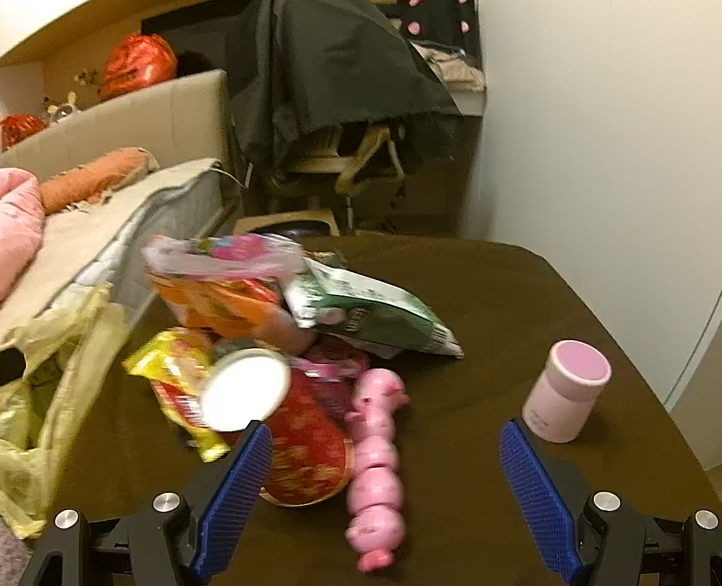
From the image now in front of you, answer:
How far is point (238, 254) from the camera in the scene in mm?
246

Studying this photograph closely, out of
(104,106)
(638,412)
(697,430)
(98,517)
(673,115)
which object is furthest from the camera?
(104,106)

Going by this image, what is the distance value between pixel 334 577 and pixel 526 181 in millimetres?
1057

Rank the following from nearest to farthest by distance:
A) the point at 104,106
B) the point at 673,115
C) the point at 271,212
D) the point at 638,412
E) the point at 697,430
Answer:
the point at 638,412, the point at 673,115, the point at 697,430, the point at 104,106, the point at 271,212

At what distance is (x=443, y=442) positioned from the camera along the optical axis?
25.5 centimetres

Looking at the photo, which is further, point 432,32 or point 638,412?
point 432,32

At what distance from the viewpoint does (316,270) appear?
28.1 centimetres

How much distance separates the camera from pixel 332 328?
26.0 centimetres

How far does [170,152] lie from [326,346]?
1.272 metres

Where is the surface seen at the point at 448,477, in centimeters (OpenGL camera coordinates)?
(5.9, -12.4, -23.0)

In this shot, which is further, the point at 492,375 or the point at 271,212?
the point at 271,212

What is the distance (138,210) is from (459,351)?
72.5cm

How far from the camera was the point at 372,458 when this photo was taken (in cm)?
21.2

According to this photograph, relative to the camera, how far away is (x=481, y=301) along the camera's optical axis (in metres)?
0.421

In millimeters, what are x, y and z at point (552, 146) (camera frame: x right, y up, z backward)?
(455, 369, -792)

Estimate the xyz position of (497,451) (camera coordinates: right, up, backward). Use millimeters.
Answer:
(99, -115, -247)

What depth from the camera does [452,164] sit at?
171.6cm

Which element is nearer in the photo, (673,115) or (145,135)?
(673,115)

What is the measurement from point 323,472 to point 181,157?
4.426ft

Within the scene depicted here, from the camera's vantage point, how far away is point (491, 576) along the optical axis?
16.4cm

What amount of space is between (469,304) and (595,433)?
0.203m

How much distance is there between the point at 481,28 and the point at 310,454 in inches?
60.35

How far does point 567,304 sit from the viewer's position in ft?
1.398
